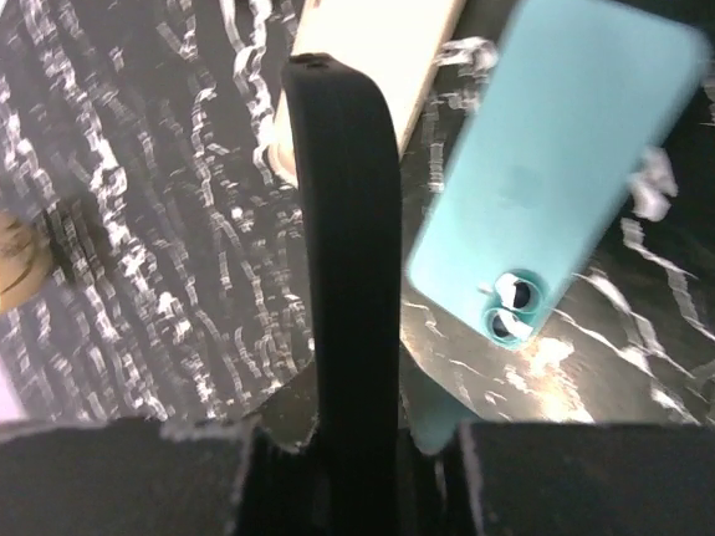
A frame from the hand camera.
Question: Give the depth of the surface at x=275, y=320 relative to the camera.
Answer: 340 mm.

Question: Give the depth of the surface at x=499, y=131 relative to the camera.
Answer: 208 mm.

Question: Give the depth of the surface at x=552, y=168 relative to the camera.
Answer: 199 mm.

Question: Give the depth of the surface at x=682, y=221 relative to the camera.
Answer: 182 mm.

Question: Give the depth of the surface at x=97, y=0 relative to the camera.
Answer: 370 mm.

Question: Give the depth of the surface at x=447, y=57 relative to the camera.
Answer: 220 mm.

